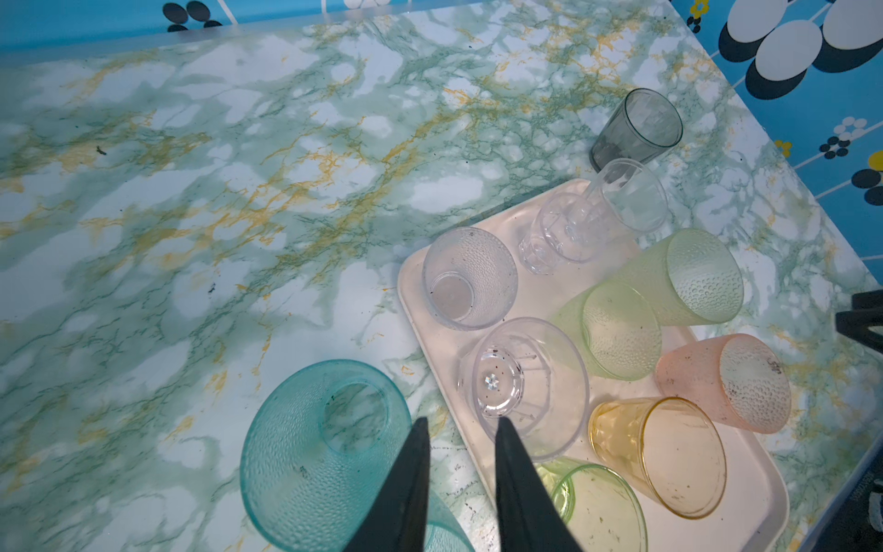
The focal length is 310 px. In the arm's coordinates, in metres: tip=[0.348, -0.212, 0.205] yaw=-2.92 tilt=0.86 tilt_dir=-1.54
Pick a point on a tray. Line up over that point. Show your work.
Tray: at (749, 518)
Going straight down, the gripper lands at: (408, 402)
Error right in the image: about 0.334 m
Error up in the image: about -0.104 m
Image right, in the arm's axes = (cos(yaw), sin(yaw)) = (cos(-2.92), sin(-2.92)) = (-0.976, -0.220)
Image up, in the arm's axes = (-sin(yaw), cos(yaw)) = (0.220, -0.976)
Move = error right * image right + error up * image up = 0.334 * (-0.976, -0.220) + (-0.104) * (0.220, -0.976) = (-0.349, 0.028) m
Target = tip + move = (0.348, -0.212) + (-0.349, 0.028) = (-0.001, -0.184) m
Distance to move = sqrt((-0.349)^2 + 0.028^2) = 0.350 m
Lined up before the move (within 0.02 m)? 0.350 >= 0.02, so no
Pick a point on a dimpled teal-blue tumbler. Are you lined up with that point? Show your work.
Dimpled teal-blue tumbler: at (329, 428)
Going straight down, the gripper lands at: (408, 402)
Error right in the image: about -0.062 m
Error up in the image: about -0.017 m
Image right, in the arm's axes = (cos(yaw), sin(yaw)) = (cos(-2.92), sin(-2.92)) = (-0.976, -0.220)
Image up, in the arm's axes = (-sin(yaw), cos(yaw)) = (0.220, -0.976)
Move = error right * image right + error up * image up = -0.062 * (-0.976, -0.220) + (-0.017) * (0.220, -0.976) = (0.057, 0.030) m
Target = tip + move = (0.348, -0.212) + (0.057, 0.030) = (0.405, -0.182) m
Distance to move = sqrt(0.057^2 + 0.030^2) = 0.064 m
Lined up (within 0.02 m)? 0.064 >= 0.02, so no
